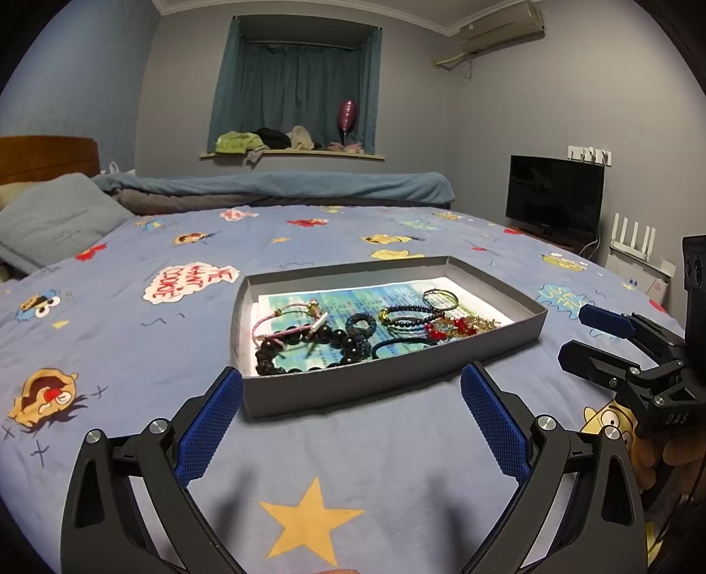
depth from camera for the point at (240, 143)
6.0 ft
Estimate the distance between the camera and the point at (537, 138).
4.4 ft
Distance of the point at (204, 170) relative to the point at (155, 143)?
1.8 ft
